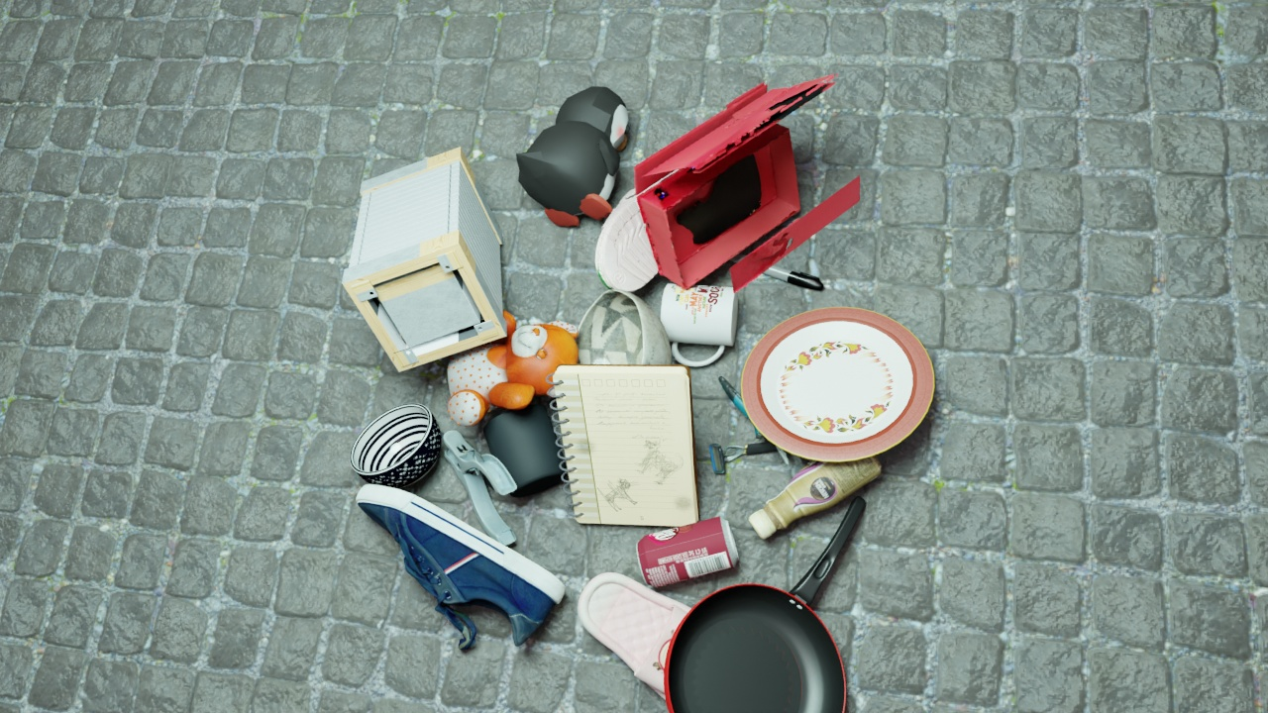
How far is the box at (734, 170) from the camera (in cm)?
107.3
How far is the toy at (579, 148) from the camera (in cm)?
123.8
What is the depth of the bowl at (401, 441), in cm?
118.6
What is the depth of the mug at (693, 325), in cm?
117.1
